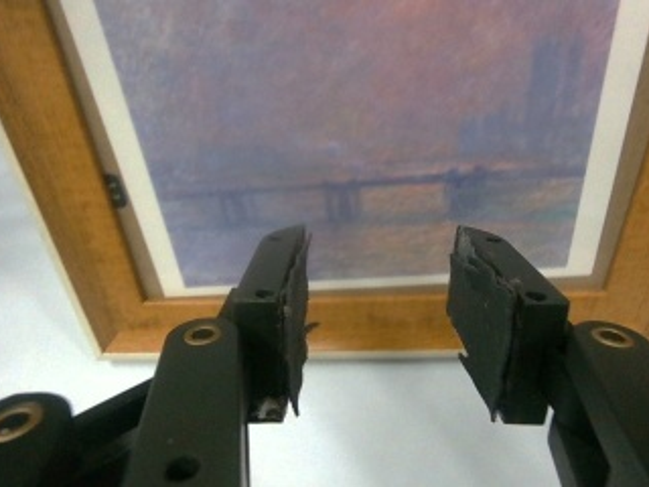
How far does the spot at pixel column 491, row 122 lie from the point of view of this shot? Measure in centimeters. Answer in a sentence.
The distance from the camera to the spot at pixel column 491, row 122 is 15.1cm.
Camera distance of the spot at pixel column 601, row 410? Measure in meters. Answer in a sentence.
In camera coordinates, the spot at pixel column 601, row 410 has a depth of 0.054m.
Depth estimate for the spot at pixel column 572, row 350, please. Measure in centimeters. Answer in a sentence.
Relative to the camera, the spot at pixel column 572, row 350 sits at a depth of 6.5cm.
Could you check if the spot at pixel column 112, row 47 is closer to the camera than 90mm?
No.
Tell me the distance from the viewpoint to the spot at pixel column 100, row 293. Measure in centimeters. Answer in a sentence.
Along the camera's viewing axis, the spot at pixel column 100, row 293 is 19.9cm out.
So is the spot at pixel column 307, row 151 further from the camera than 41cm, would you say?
No.
